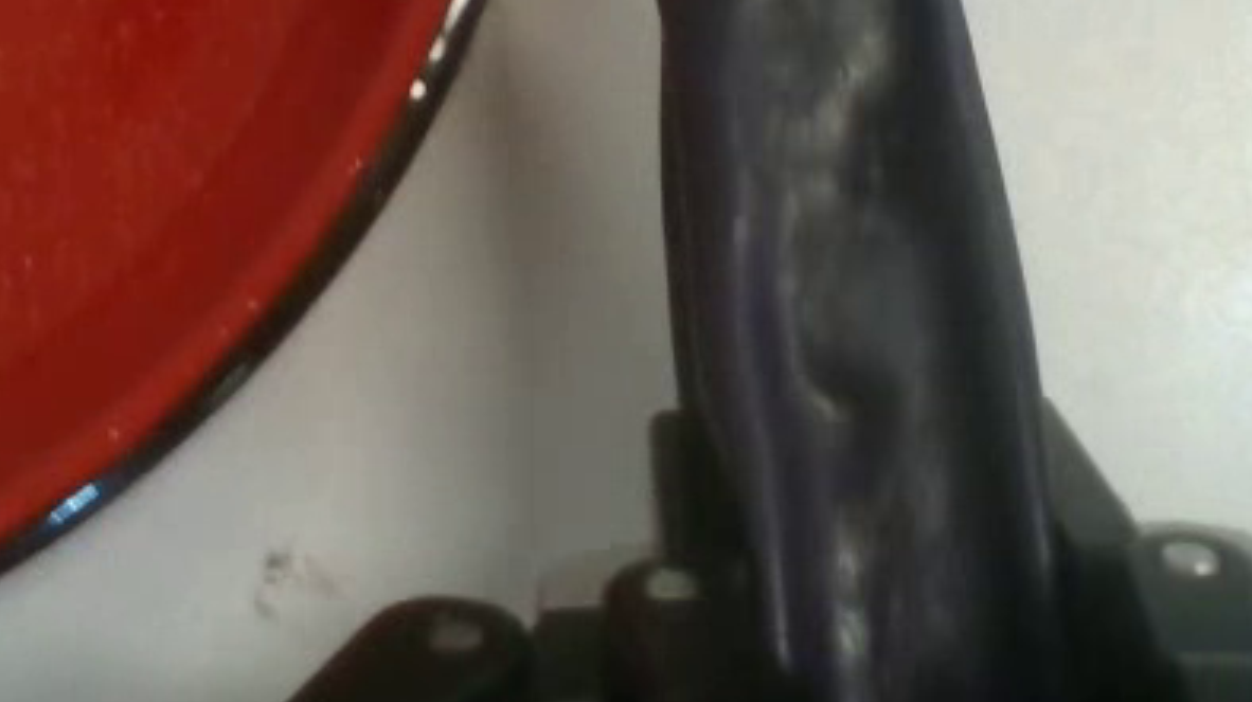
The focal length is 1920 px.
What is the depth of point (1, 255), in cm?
24.8
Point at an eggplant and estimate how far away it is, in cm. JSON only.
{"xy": [850, 322], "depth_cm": 15.7}
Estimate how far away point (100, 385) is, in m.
0.232
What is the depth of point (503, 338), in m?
0.245
